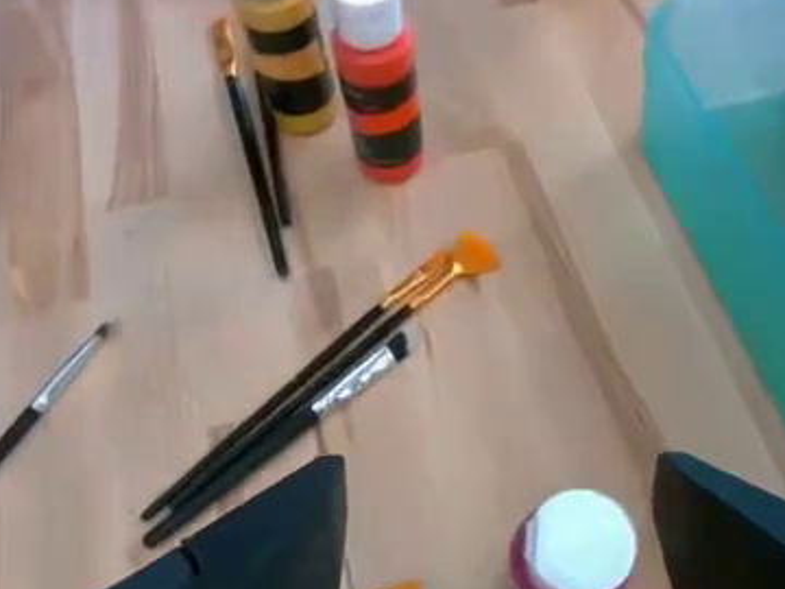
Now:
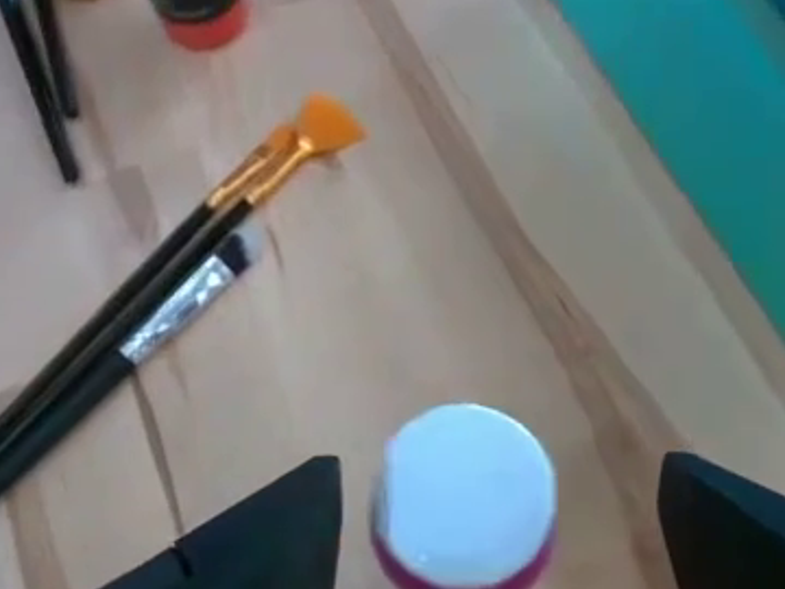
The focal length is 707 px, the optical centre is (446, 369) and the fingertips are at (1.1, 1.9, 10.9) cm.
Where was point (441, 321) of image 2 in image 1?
[545, 415]
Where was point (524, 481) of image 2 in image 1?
[614, 534]
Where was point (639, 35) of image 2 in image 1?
[720, 225]
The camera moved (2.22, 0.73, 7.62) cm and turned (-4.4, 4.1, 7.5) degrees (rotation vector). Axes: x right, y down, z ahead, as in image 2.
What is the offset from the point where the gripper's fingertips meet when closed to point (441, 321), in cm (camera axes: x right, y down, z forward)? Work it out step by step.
Same point in image 1: (545, 415)
Lens distortion: small
Corrected for the turn = (545, 415) rotated by (4.4, -4.1, -7.5) degrees = (495, 351)
Disparity in x = 495 - 441 = 54 px
Pixels from centre = 495 - 446 = 49 px
Depth = (focal length * move right - pixels from centre * move ahead) / disparity = (707 * 2.22 - 49 * 7.62) / 54 = (1569.54 - 373.38) / 54 = 1196.16 / 54 = 22.2 cm
Right of the camera = (x - centre x) * depth / focal length = (441 - 446) * 22.2 / 707 = -0.2 cm
Down from the camera = (y - centre y) * depth / focal length = (321 - 369) * 22.2 / 707 = -1.5 cm
Offset = (right, down, depth) - fingertips = (-0.2, -1.5, 22.2) - (1.1, 1.9, 10.9) = (-1.3, -3.4, 11.3) cm
Between the fingers? no
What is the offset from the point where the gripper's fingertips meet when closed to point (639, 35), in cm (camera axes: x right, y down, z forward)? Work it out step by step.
Same point in image 1: (720, 225)
Lens distortion: small
Corrected for the turn = (720, 225) rotated by (4.4, -4.1, -7.5) degrees = (644, 140)
Disparity in y = 140 - 35 = 105 px
Pixels from centre = 140 - 369 = -229 px
Depth = (focal length * move down - pixels from centre * move ahead) / disparity = (707 * 0.73 - (-229) * 7.62) / 105 = (516.11 - (-1744.98)) / 105 = 2261.09 / 105 = 21.5 cm
Right of the camera = (x - centre x) * depth / focal length = (639 - 446) * 21.5 / 707 = 5.9 cm
Down from the camera = (y - centre y) * depth / focal length = (35 - 369) * 21.5 / 707 = -10.2 cm
Offset = (right, down, depth) - fingertips = (5.9, -10.2, 21.5) - (1.1, 1.9, 10.9) = (4.8, -12.1, 10.6) cm
Between the fingers? no
